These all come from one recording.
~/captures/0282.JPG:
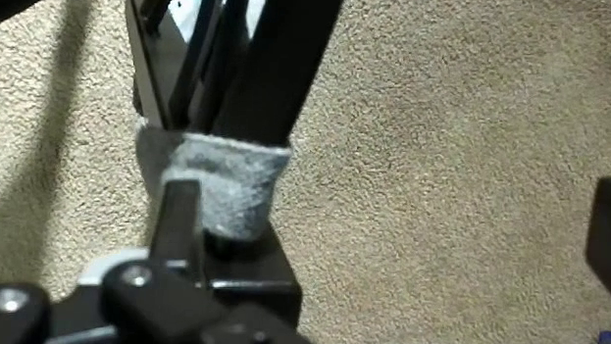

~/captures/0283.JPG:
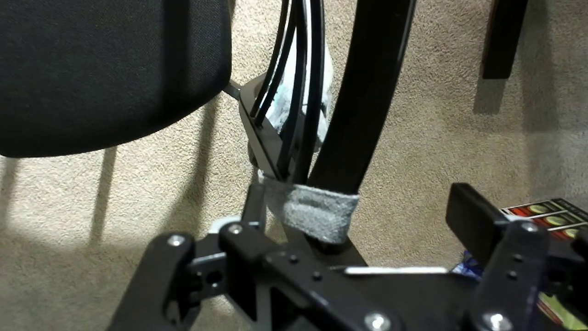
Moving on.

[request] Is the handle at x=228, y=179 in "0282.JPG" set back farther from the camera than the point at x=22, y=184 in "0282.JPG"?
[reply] No.
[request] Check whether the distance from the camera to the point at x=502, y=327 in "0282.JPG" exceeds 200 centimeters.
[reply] No.
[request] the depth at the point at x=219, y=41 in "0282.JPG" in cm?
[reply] ~24 centimeters.
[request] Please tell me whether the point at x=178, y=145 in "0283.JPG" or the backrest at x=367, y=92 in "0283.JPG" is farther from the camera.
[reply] The point at x=178, y=145 in "0283.JPG".
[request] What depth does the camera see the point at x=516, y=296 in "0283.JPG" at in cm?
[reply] ~8 centimeters.
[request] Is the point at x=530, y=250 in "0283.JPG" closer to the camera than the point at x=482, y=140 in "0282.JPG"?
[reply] Yes.
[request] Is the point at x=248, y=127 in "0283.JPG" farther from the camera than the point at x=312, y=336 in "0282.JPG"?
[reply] No.
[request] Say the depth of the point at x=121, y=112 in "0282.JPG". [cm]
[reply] ~108 centimeters.
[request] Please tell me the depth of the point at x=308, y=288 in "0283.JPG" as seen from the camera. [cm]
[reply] ~8 centimeters.
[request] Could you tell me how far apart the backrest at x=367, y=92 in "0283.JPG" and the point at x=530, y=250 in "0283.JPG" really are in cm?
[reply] ~9 centimeters.
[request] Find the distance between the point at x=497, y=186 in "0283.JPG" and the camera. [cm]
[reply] ~117 centimeters.
